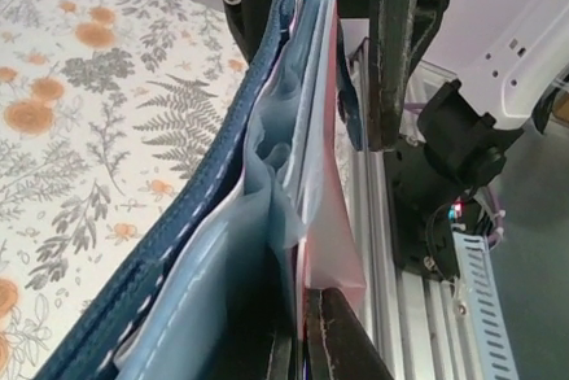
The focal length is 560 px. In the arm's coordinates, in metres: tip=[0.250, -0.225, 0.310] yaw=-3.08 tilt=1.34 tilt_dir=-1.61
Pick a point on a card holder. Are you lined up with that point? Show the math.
Card holder: pixel (192, 287)
Spot straight below the gripper: below the picture
Error right in the picture ~ -0.023 m
Error up in the picture ~ -0.011 m (measured in the arm's xy plane; from this camera angle, the point appears above the landing spot)
Picture right, in the arm's axes = (cos(yaw), sin(yaw)) = (cos(-3.08), sin(-3.08)) = (-0.998, -0.062)
Picture up, in the arm's axes = (-sin(yaw), cos(yaw)) = (0.062, -0.998)
Move = error right * picture right + error up * picture up = -0.023 * (-0.998, -0.062) + (-0.011) * (0.062, -0.998) = (0.022, 0.012) m
New position = tip + move = (0.250, -0.225) + (0.022, 0.012) = (0.272, -0.213) m
Length of the move = sqrt(0.022**2 + 0.012**2) = 0.025 m
Lined up (within 0.02 m)? 0.025 >= 0.02, so no
